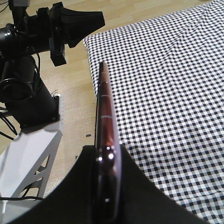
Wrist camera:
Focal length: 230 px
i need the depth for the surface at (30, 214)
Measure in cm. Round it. 6 centimetres
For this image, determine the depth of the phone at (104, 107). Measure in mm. 125 millimetres
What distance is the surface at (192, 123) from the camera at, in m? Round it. 0.79 metres
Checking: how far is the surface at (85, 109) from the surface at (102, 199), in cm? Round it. 150 centimetres
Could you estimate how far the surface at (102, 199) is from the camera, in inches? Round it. 4 inches
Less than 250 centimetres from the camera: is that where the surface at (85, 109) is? Yes
